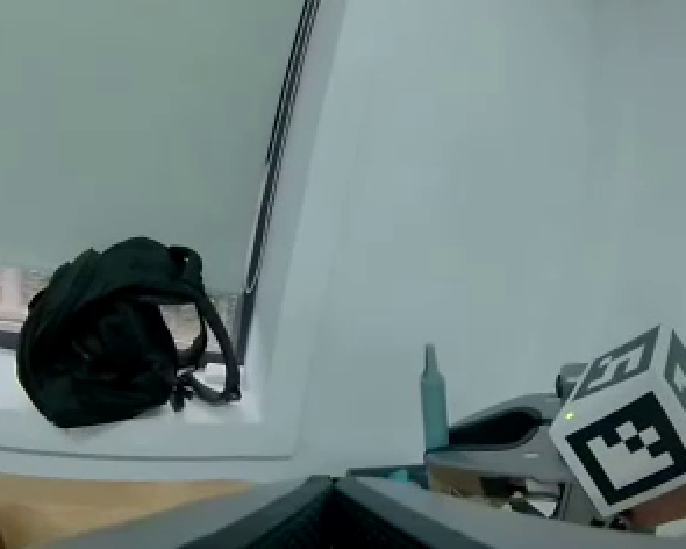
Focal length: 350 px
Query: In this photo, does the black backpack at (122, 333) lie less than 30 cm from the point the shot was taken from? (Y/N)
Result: N
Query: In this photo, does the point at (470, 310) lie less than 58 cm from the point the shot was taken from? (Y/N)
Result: N
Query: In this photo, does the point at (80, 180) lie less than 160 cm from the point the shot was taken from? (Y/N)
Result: Y
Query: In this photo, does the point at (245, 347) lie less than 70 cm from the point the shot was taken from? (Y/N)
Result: N
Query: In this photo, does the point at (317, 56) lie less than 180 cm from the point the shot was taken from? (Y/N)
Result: Y
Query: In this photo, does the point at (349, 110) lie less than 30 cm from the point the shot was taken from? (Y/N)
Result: N
